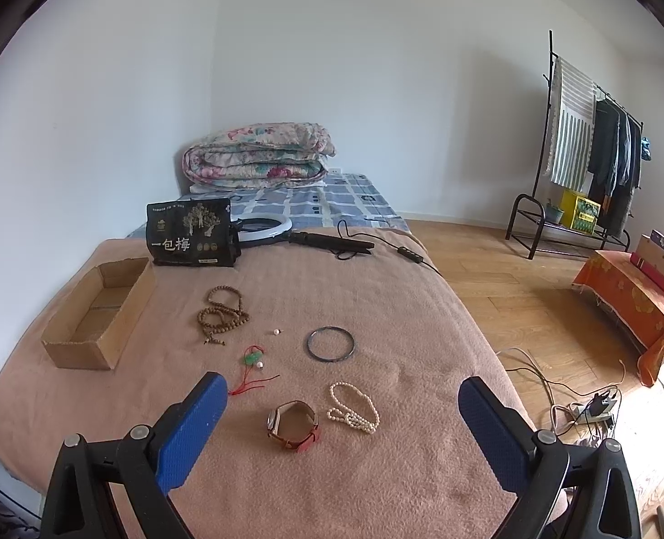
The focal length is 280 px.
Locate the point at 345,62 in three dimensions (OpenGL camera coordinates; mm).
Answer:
(70, 1315, -1406)

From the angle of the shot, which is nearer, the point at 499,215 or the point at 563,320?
the point at 563,320

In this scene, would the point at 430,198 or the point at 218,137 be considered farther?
the point at 430,198

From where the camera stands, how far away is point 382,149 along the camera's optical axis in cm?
170.9

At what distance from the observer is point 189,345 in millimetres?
378

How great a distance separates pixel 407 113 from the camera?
1.59 m

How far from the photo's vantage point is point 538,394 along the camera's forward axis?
2.114 feet

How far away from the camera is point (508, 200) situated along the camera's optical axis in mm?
1887

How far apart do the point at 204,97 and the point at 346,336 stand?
170.7 centimetres

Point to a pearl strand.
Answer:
[354, 409]

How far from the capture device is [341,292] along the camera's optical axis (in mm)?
521

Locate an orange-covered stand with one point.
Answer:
(642, 305)

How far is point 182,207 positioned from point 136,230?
0.49 metres

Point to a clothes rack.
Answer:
(540, 157)

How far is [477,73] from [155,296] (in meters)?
2.21

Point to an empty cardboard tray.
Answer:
(95,316)

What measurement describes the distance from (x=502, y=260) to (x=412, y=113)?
110.7 centimetres

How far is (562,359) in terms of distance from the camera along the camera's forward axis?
2.491ft

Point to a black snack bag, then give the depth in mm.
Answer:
[191,241], 579 mm

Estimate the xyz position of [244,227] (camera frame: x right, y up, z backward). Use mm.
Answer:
(-268, 132, -826)

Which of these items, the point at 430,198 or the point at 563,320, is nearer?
the point at 563,320

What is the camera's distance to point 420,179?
1819mm

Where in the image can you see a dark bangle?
[330,344]
